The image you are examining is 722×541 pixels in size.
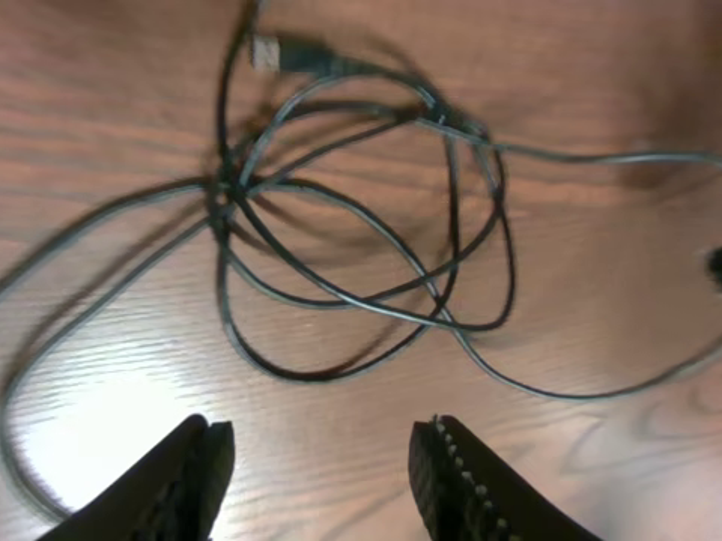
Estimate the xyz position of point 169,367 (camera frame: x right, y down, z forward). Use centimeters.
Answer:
(-9.7, 4.9, 23.9)

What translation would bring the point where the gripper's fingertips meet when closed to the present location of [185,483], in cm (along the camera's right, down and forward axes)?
(-2.0, 0.1, -1.8)

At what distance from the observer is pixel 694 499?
54.6 centimetres

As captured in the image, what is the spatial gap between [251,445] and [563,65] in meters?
0.304

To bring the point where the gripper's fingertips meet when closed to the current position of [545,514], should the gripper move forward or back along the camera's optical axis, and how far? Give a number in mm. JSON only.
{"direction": "back", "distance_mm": 32}

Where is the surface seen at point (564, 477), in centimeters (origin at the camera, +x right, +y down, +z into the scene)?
(17.0, 17.4, 42.3)

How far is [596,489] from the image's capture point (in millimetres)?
451

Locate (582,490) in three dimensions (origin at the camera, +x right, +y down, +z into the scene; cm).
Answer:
(19.3, 19.3, 44.0)

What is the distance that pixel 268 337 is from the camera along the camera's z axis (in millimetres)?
262

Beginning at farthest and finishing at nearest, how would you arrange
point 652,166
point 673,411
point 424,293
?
point 673,411, point 652,166, point 424,293

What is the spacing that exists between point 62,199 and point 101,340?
0.067 metres

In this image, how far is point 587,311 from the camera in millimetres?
390

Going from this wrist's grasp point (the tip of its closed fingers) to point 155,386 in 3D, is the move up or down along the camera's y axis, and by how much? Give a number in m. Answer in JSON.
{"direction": "down", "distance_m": 0.025}

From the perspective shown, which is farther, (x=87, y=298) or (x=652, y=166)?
(x=652, y=166)

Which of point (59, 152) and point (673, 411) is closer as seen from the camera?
point (59, 152)

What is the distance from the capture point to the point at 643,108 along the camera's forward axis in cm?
37.1

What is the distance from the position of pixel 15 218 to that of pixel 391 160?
0.186m

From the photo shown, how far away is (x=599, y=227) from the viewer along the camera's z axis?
375 mm

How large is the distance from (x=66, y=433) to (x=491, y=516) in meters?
0.225

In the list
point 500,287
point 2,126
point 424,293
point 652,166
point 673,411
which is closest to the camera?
point 2,126

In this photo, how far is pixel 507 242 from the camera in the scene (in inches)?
13.11

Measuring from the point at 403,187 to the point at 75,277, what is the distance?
0.580ft

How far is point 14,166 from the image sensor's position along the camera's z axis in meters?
0.189

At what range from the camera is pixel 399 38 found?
10.36 inches

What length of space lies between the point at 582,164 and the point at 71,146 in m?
0.318

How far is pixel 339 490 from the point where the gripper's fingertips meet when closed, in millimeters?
239
